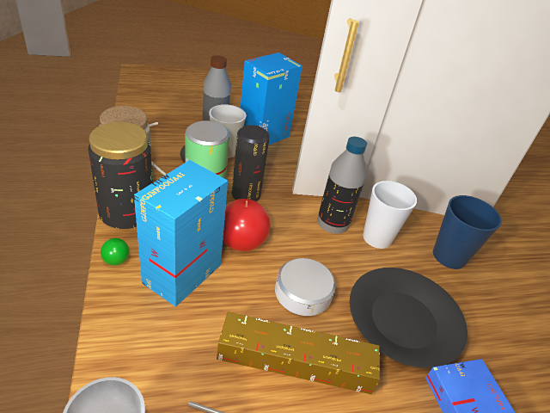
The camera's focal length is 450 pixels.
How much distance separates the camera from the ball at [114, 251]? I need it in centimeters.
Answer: 63.2
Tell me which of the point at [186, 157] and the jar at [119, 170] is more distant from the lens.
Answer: point at [186, 157]
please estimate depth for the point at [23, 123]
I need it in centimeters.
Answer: 243.1
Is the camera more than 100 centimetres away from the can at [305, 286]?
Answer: No.
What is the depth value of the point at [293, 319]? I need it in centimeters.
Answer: 62.9
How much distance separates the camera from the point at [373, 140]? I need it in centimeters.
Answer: 76.5
